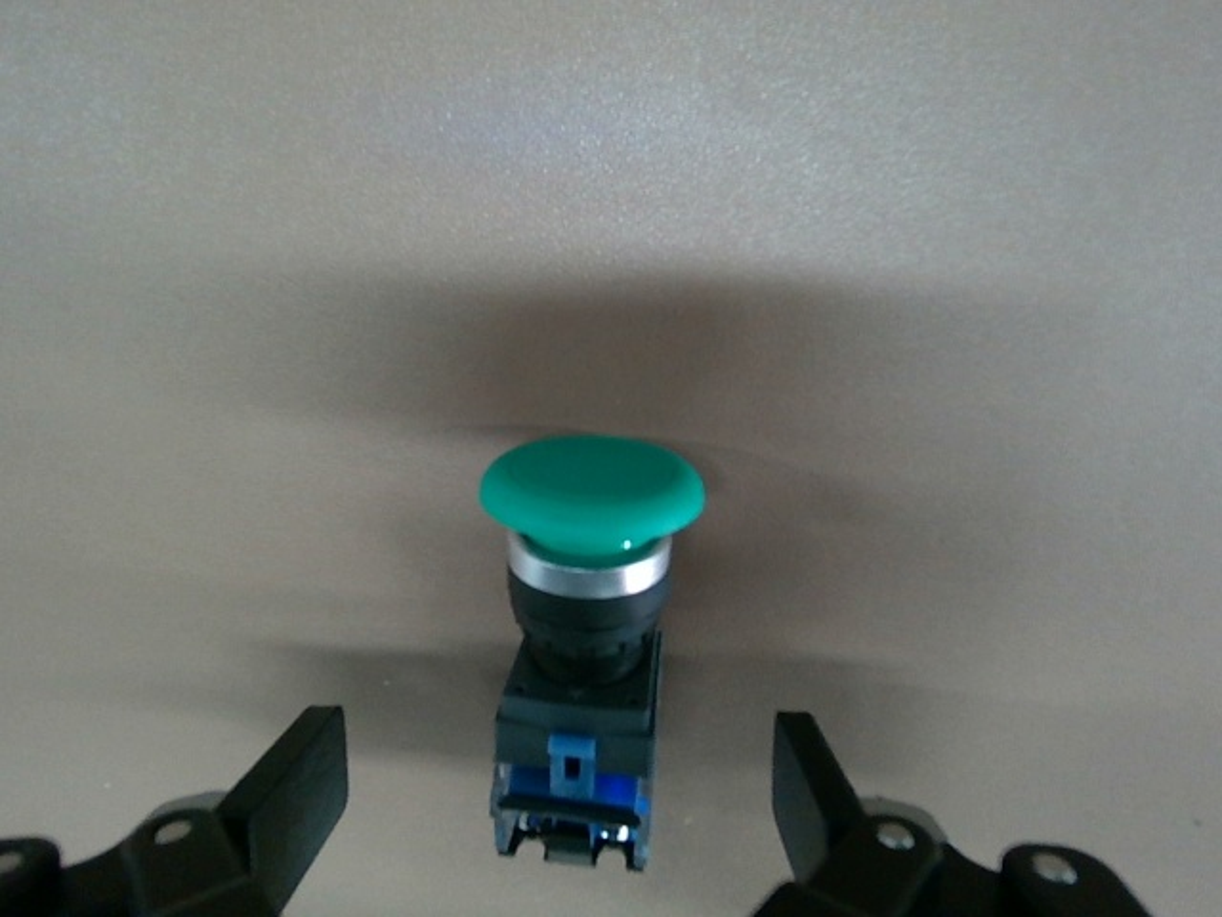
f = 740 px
Operator: In the real world, how wide is the small green-capped push-button? No need to be exact.
Robot: Approx. 4 centimeters
Operator: Tell me how far into the scene the small green-capped push-button sits, measured from the camera. No need to be exact.
Robot: Approx. 12 centimeters
